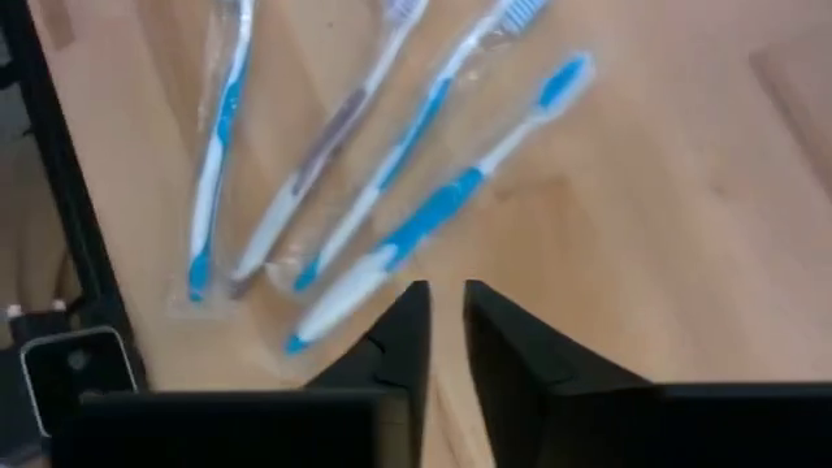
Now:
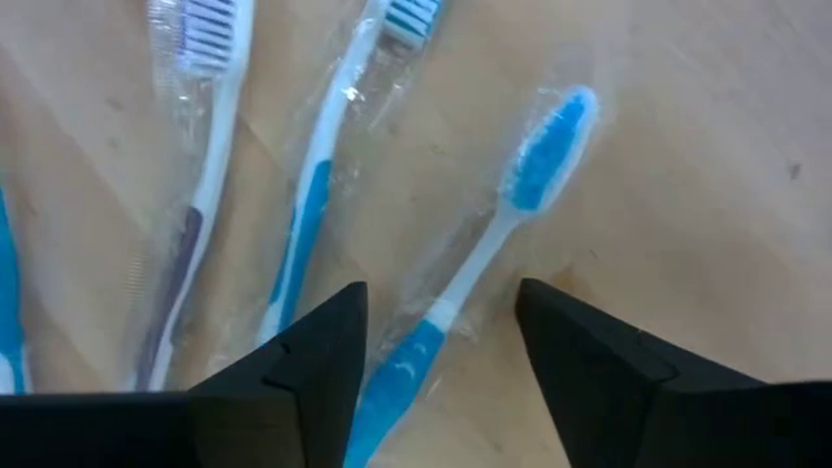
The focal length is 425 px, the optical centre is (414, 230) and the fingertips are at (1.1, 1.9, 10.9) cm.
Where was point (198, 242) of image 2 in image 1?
[360, 105]
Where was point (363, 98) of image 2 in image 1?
[481, 49]
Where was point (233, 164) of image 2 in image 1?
[391, 72]
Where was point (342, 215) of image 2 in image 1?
[447, 113]
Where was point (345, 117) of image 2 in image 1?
[469, 56]
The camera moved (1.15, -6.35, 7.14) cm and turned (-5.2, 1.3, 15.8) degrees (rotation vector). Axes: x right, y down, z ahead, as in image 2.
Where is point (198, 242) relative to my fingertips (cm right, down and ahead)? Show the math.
Same point in image 1: (360, 105)
Lens distortion: small
With the camera's turn undone = (360, 105) rotated by (5.2, -1.3, -15.8) degrees = (310, 83)
Parallax in y = 83 − 242 = -159 px
Pixels from centre = 83 − 230 = -147 px
Depth = (focal length × move down − pixels from centre × move ahead) / parallax = (425 × (-6.35) − (-147) × 7.14) / (-159) = (-2698.75 − (-1049.58)) / (-159) = -1649.17 / (-159) = 10.4 cm
Right of the camera = (x − centre x) × depth / focal length = (198 − 414) × 10.4 / 425 = -5.3 cm
Down from the camera = (y − centre y) × depth / focal length = (242 − 230) × 10.4 / 425 = 0.3 cm
Offset = (right, down, depth) − fingertips = (-5.3, 0.3, 10.4) − (1.1, 1.9, 10.9) = (-6.4, -1.6, -0.5) cm
Between the fingers? no
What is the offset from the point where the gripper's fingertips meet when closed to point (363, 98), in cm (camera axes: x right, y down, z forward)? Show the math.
Same point in image 1: (481, 49)
Lens distortion: small
With the camera's turn undone = (481, 49) rotated by (5.2, -1.3, -15.8) degrees = (415, -8)
Parallax in y = -8 − 98 = -106 px
Pixels from centre = -8 − 230 = -238 px
Depth = (focal length × move down − pixels from centre × move ahead) / parallax = (425 × (-6.35) − (-238) × 7.14) / (-106) = (-2698.75 − (-1699.32)) / (-106) = -999.43 / (-106) = 9.4 cm
Right of the camera = (x − centre x) × depth / focal length = (363 − 414) × 9.4 / 425 = -1.1 cm
Down from the camera = (y − centre y) × depth / focal length = (98 − 230) × 9.4 / 425 = -2.9 cm
Offset = (right, down, depth) − fingertips = (-1.1, -2.9, 9.4) − (1.1, 1.9, 10.9) = (-2.2, -4.8, -1.5) cm
Between the fingers? no
